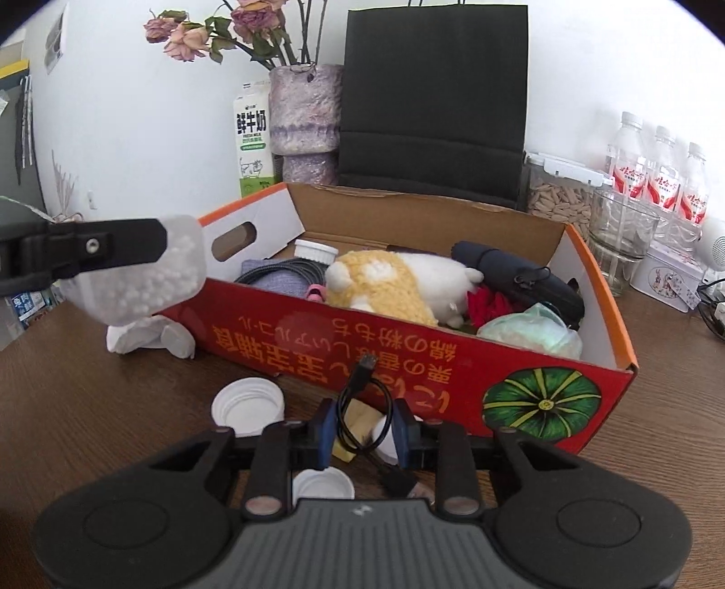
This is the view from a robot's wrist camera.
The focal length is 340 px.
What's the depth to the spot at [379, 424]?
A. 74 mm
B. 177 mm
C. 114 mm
B
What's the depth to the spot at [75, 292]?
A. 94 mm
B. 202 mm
A
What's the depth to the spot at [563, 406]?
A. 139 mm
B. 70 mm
A
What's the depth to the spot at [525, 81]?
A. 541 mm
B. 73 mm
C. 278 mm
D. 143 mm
C
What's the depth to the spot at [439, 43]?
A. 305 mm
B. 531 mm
A
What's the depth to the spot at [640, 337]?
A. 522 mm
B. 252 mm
B
